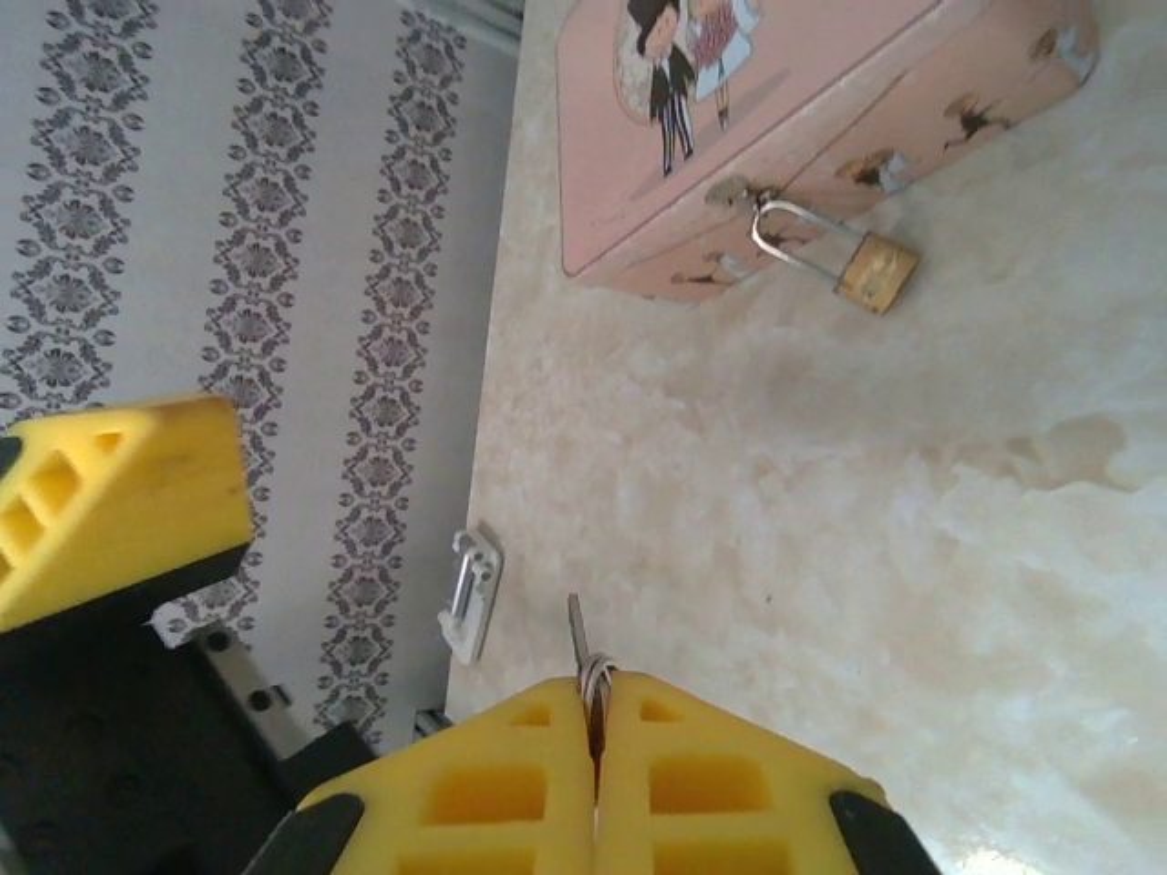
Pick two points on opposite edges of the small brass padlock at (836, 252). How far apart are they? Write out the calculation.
Actual size ≈ 7.3 cm
Endpoints: (755, 212), (903, 286)
Apparent size = √((903 - 755)² + (286 - 212)²) = 165 px
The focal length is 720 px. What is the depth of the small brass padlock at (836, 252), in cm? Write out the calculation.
Distance from the camera = focal length × actual size / apparent size = 720 × 7.3 / 165 = 31.9 cm
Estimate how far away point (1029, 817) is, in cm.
25.6
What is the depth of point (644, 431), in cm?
47.1
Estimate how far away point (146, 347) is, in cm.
59.9
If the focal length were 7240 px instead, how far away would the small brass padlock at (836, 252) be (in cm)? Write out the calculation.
Distance from the camera = focal length × actual size / apparent size = 7240 × 7.3 / 165 = 320.3 cm
